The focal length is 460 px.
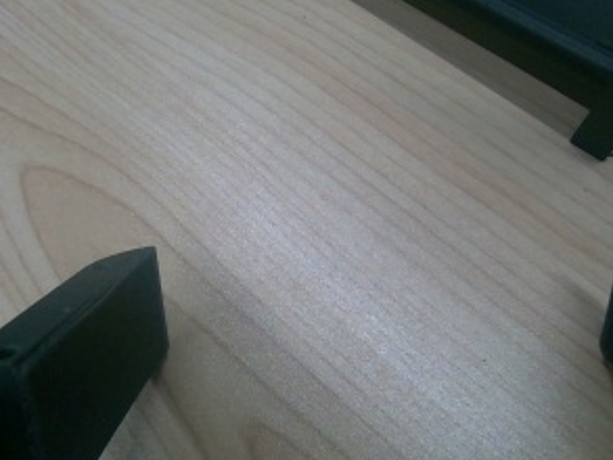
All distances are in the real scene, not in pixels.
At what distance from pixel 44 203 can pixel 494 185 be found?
0.449 ft

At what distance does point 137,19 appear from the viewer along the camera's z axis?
0.172 metres

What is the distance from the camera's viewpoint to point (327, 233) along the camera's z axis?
0.133 meters

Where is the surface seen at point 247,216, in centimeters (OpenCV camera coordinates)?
(-1.7, -0.4, 13.6)

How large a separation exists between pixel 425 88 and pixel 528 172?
4.5 centimetres

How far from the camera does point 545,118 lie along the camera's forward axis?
14.7cm

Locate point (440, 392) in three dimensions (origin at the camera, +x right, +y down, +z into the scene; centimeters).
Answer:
(3.3, 4.0, 10.8)

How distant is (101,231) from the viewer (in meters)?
0.135

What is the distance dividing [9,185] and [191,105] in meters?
0.060

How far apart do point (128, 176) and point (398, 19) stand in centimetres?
11.3

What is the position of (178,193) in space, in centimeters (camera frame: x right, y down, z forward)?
(-3.8, -1.1, 14.0)

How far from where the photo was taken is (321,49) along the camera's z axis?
0.162m

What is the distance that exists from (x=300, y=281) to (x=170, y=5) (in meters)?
0.121

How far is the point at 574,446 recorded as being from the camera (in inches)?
3.95

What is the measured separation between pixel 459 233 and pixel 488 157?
0.099 feet

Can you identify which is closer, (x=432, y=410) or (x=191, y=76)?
(x=432, y=410)

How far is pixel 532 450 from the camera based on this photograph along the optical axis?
10.2 cm

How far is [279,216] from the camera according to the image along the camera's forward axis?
136mm

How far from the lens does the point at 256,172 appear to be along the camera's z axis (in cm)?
14.4

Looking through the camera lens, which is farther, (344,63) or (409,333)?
(344,63)
